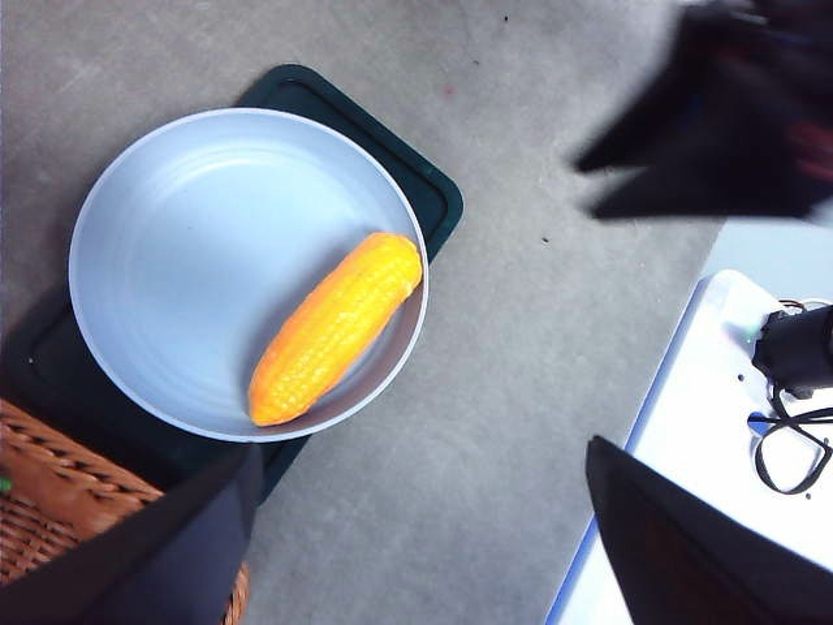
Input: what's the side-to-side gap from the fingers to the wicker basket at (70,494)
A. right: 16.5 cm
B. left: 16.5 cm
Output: B.
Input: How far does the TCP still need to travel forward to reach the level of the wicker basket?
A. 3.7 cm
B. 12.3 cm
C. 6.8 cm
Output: B.
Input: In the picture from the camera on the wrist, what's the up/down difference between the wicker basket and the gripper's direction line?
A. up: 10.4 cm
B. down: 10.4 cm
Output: B.
